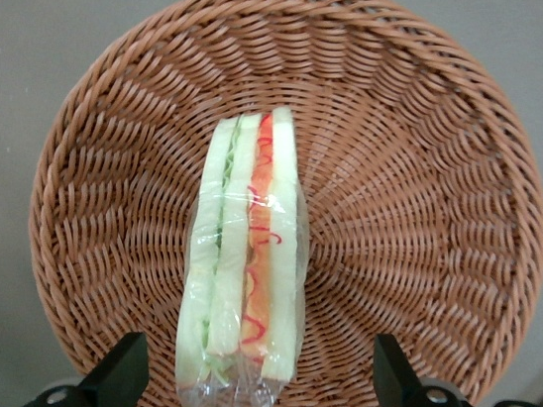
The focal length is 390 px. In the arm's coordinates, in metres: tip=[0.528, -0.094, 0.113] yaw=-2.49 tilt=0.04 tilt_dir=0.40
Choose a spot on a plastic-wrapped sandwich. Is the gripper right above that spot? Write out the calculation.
Plastic-wrapped sandwich: at (245, 272)
Where the gripper would land: (263, 340)
Gap right in the image ≈ -0.008 m
Gap up in the image ≈ 0.027 m
Image right, in the arm's axes = (cos(yaw), sin(yaw)) = (cos(-2.49), sin(-2.49)) = (-0.795, -0.606)
Image up, in the arm's axes = (-sin(yaw), cos(yaw)) = (0.606, -0.795)
Move = gap right × image right + gap up × image up = -0.008 × (-0.795, -0.606) + 0.027 × (0.606, -0.795) = (0.023, -0.017) m
Target = tip + move = (0.528, -0.094) + (0.023, -0.017) = (0.551, -0.111) m
Distance to move = √(0.023² + (-0.017)²) = 0.029 m
Lined up (within 0.02 m)? 0.029 ≥ 0.02, so no
